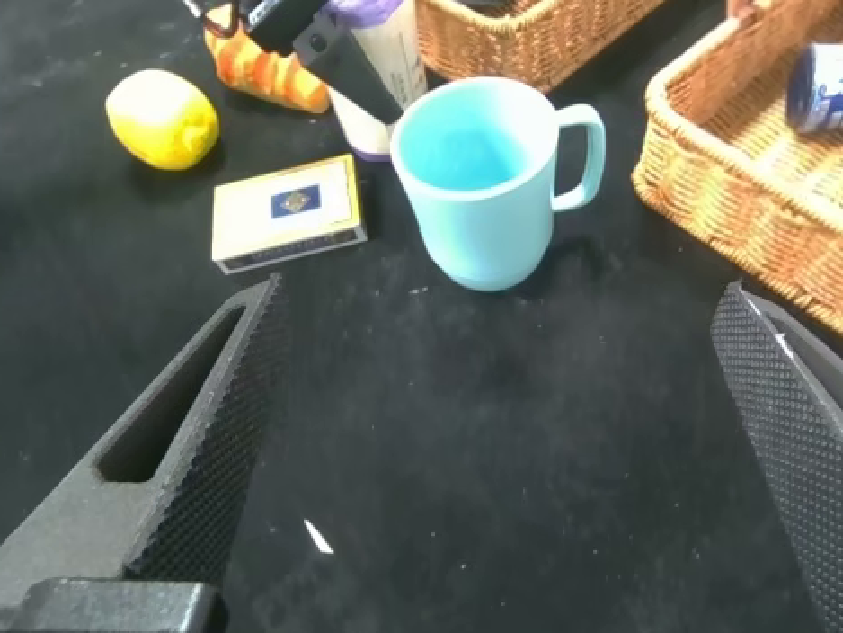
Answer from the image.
Sweeping your eyes across the image from left to right, which do you reach first, the pale blue mug or the lemon?
the lemon
If a detector's box slid from the lemon onto the pale blue mug by mistake, did it slide right or left?
right
